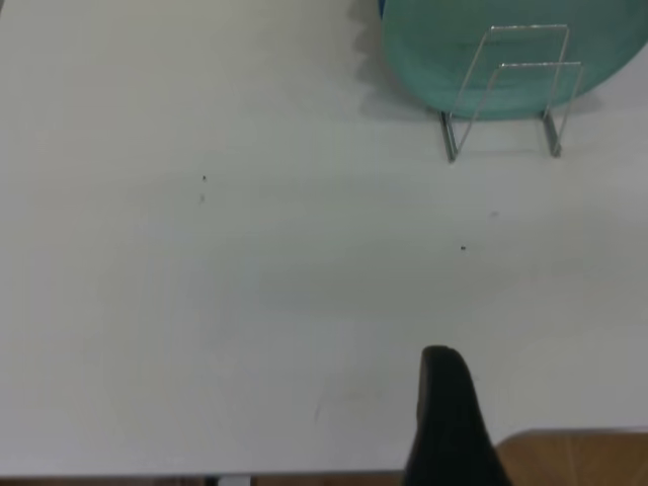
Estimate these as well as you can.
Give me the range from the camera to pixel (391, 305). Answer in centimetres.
about 45.0 centimetres
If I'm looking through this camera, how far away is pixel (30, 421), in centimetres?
about 41.7 centimetres
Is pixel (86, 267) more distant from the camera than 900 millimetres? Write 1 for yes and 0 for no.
0
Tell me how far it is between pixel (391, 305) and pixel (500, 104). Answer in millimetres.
about 195 millimetres
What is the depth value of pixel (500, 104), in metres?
about 0.510 metres
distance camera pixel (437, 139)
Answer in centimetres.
about 51.4 centimetres
